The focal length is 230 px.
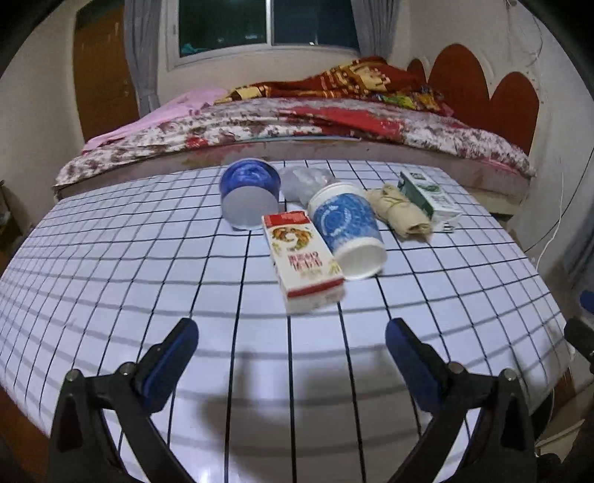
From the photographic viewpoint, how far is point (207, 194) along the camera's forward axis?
36.0 centimetres

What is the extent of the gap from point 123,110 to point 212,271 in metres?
2.208

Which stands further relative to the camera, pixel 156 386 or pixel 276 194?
pixel 276 194

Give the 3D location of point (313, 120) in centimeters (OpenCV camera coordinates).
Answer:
(5.4, -31.1, 46.6)

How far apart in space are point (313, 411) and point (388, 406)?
0.182 feet

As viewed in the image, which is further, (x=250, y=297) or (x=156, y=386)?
(x=250, y=297)

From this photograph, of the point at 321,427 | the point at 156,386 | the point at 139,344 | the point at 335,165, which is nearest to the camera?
the point at 156,386

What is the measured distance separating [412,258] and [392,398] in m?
0.160

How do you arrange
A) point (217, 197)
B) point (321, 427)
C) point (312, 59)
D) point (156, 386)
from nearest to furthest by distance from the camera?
1. point (156, 386)
2. point (321, 427)
3. point (217, 197)
4. point (312, 59)

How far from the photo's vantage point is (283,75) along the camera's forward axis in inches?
55.94

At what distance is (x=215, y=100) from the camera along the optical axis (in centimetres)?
101.3

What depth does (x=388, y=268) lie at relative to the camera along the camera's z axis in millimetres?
226

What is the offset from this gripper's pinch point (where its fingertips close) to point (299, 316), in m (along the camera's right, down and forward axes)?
(0.008, 0.020, 0.060)

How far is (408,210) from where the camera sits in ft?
0.814

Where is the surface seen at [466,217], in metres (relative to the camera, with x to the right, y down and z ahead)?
(0.298, -0.060, 0.296)

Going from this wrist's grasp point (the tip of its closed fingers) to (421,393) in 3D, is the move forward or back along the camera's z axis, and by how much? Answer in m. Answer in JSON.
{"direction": "back", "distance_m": 0.068}

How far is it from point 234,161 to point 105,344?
18.43 inches

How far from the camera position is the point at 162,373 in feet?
0.220

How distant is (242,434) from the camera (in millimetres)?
117

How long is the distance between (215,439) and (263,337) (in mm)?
93

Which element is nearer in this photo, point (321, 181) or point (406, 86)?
point (321, 181)

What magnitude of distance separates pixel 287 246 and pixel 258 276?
46mm

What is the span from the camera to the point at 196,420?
121 mm

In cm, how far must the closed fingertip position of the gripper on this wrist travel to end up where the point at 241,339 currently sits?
6.9

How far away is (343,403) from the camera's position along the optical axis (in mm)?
133

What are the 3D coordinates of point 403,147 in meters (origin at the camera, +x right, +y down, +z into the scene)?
(0.291, -0.272, 0.488)

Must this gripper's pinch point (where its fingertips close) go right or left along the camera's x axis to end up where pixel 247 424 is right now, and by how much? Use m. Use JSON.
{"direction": "left", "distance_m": 0.029}
